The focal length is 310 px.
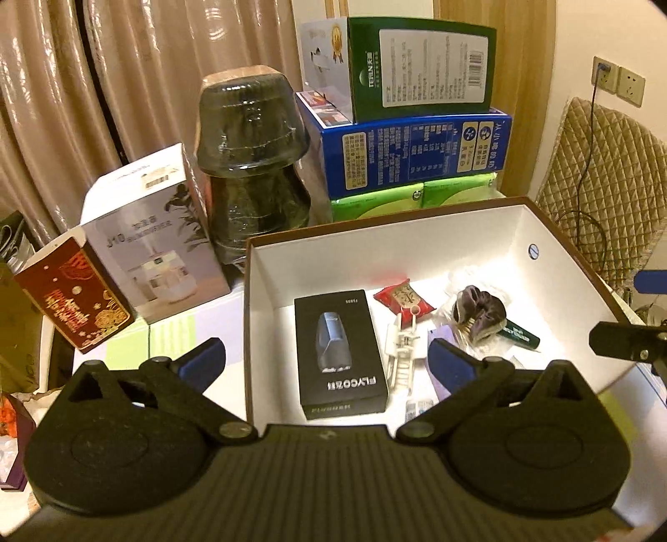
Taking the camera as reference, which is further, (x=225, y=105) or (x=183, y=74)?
(x=183, y=74)

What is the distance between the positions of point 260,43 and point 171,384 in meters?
1.31

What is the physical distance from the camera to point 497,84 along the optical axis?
1.871 ft

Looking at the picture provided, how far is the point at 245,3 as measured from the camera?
85.0 cm

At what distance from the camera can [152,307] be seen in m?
0.37

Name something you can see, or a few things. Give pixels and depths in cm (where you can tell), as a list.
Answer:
- green tube (521, 334): 30.2 cm
- open white-lined box (266, 267): 34.1 cm
- purple case (445, 332)
- dark brown scrunchie (479, 313): 29.7 cm
- white clip (402, 346): 29.1 cm
- quilted chair (604, 175)

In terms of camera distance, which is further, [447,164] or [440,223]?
[447,164]

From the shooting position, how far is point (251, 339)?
0.24 m

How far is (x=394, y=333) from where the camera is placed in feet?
0.98

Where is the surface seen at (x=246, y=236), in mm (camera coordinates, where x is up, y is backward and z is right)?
(34, -345, -91)

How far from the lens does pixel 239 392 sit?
0.31 metres

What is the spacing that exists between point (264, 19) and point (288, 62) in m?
0.22

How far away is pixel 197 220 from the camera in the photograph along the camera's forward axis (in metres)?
0.33

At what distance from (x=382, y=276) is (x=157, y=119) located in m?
1.18

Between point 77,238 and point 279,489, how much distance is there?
364 millimetres

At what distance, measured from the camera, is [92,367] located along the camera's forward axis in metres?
0.07

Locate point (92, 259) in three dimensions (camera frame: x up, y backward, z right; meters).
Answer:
(0.007, -0.299, -0.284)

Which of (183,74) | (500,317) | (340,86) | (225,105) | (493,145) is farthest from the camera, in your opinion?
(183,74)
